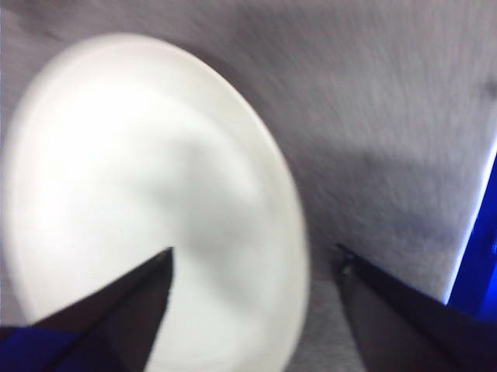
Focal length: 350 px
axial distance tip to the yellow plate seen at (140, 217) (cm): 7.3
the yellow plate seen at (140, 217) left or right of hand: left
